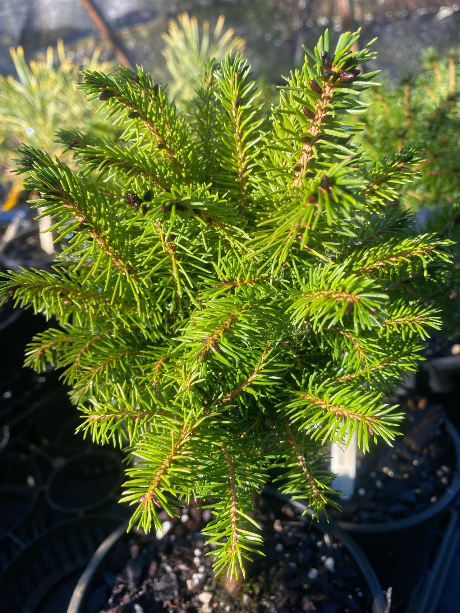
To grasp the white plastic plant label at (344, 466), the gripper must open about 2.2 cm.
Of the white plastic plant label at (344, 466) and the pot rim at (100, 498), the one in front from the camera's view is the white plastic plant label.
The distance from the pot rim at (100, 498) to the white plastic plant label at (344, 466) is 29.4 cm.
